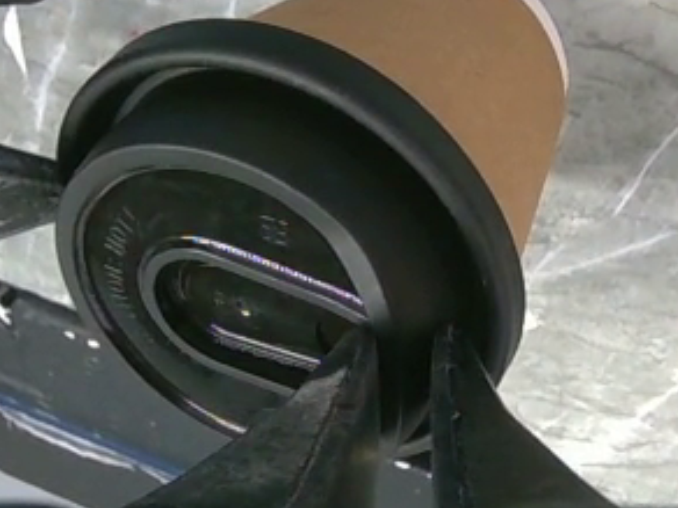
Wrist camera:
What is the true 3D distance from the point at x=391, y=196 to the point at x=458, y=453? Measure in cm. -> Straight-line distance, the point at x=391, y=196 to the point at x=458, y=453: 5.5 cm.
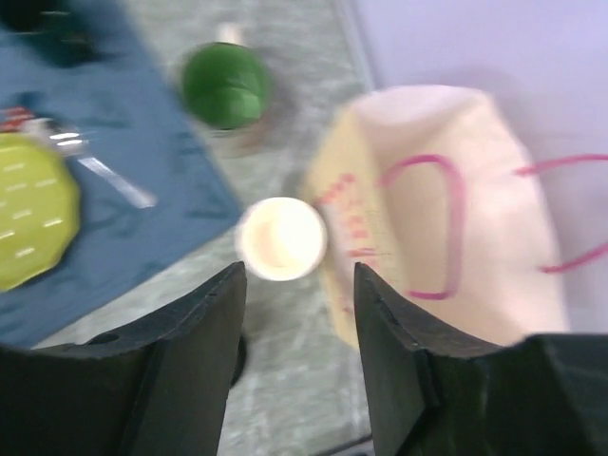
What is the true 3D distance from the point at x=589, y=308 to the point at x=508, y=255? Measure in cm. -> Straight-line distance, the point at x=589, y=308 to the point at x=508, y=255: 8.0 cm.
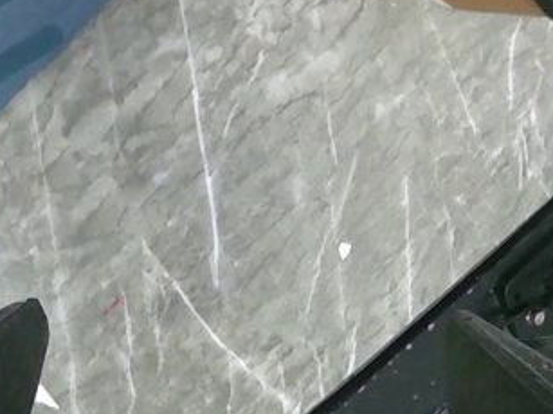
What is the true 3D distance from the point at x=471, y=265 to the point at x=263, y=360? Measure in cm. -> Straight-line distance, the point at x=471, y=265 to the point at x=263, y=360: 15.9 cm.
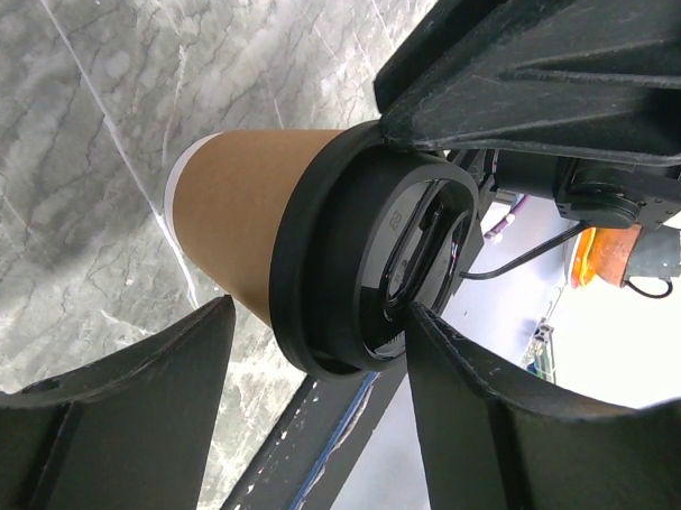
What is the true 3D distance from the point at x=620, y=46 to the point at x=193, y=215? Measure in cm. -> Straight-line distance, the point at x=620, y=46 to the point at x=193, y=215: 13.3 cm.
